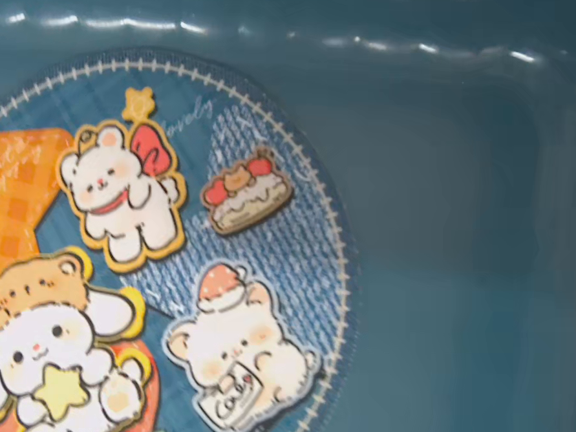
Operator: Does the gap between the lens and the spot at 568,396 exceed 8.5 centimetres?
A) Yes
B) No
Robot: A
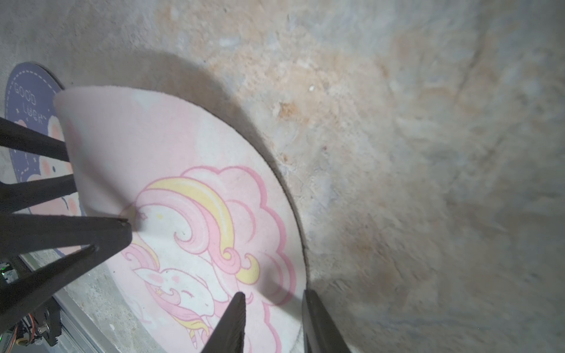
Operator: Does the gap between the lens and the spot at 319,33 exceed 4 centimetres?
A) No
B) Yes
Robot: B
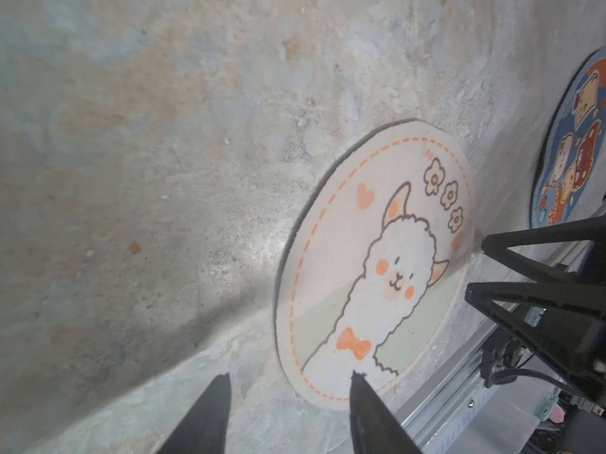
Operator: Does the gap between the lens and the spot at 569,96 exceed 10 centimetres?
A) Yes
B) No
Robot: A
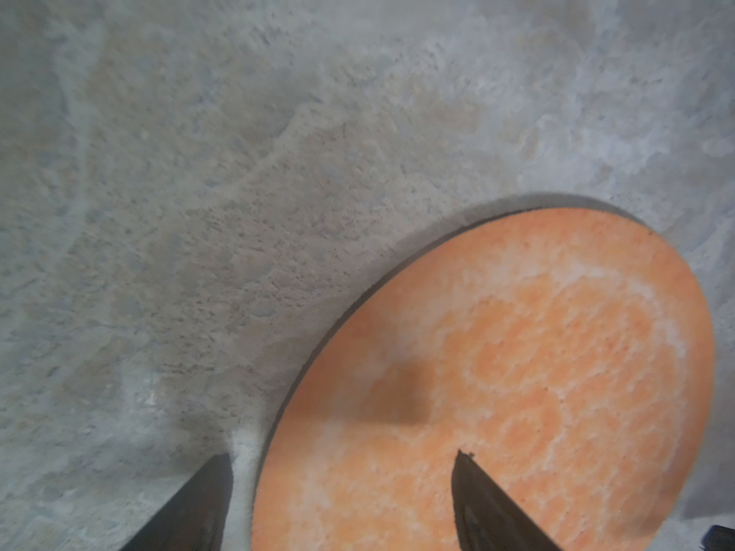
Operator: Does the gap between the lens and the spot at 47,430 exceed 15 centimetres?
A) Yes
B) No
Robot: B
